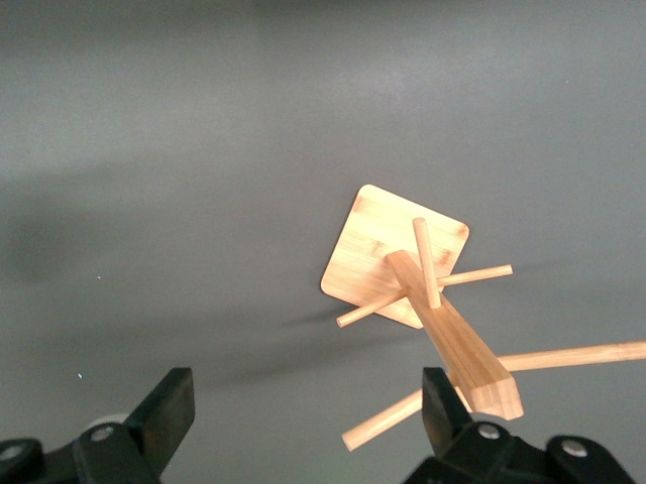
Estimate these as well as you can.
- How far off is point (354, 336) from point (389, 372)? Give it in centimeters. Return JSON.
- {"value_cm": 7.7}
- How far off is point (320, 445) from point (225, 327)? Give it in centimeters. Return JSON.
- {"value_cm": 23.4}
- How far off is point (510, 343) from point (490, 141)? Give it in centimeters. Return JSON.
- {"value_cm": 29.0}
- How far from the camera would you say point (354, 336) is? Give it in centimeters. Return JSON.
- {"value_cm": 56.3}
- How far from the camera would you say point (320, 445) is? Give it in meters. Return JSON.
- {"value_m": 0.593}
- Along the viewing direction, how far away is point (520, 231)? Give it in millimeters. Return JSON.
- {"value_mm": 536}
